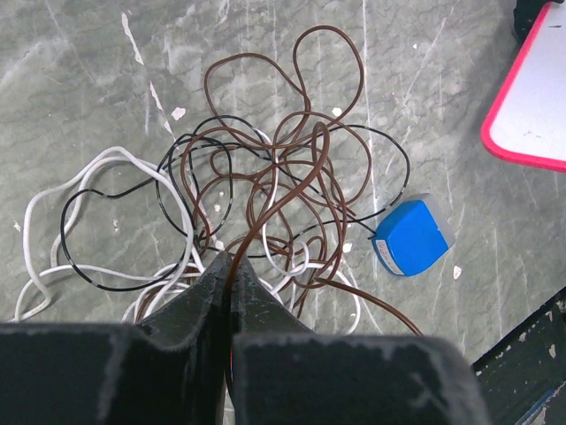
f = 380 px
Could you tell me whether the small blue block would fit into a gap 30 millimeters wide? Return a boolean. false
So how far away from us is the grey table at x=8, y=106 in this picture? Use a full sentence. Relative to the camera, the grey table sits at a depth of 192 millimeters.
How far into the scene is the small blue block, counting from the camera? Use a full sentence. The small blue block appears at a camera distance of 259 millimeters.
